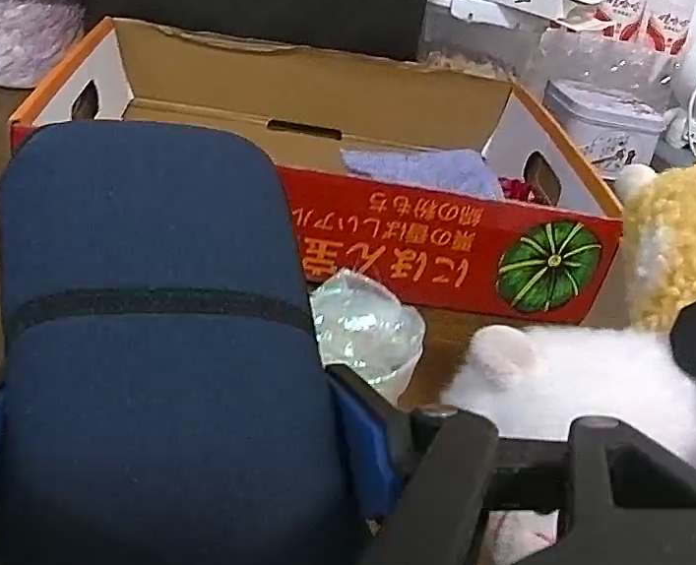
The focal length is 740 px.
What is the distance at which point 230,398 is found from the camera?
4.82 inches

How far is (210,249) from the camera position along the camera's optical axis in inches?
5.63

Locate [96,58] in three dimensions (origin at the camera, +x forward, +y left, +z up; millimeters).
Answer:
(462, 168, 152)

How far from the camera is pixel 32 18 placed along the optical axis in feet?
1.685

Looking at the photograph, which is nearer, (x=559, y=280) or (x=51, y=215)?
(x=51, y=215)

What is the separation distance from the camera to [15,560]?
104 millimetres

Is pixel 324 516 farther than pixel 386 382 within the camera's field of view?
No

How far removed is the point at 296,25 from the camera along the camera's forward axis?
0.542m

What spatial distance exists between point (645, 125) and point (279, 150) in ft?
1.091

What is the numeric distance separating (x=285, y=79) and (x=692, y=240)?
0.411 meters

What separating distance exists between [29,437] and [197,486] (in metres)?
0.029

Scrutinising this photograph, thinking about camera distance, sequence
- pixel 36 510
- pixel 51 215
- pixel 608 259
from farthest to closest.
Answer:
pixel 608 259
pixel 51 215
pixel 36 510

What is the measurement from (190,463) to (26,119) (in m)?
0.279

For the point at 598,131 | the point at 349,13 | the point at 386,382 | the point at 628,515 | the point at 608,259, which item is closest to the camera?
the point at 628,515

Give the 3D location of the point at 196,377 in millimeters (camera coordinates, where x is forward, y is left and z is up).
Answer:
(122, 25, -16)

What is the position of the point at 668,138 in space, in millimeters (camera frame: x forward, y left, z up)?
(728, -352, 141)

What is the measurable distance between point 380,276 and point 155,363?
268 mm

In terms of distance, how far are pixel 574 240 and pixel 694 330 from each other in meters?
0.213

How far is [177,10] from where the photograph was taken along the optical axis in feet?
1.716

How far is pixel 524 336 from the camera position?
0.176 m

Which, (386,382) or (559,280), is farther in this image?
(559,280)

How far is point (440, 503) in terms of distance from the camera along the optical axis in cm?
8.3

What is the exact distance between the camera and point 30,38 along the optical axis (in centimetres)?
52.2
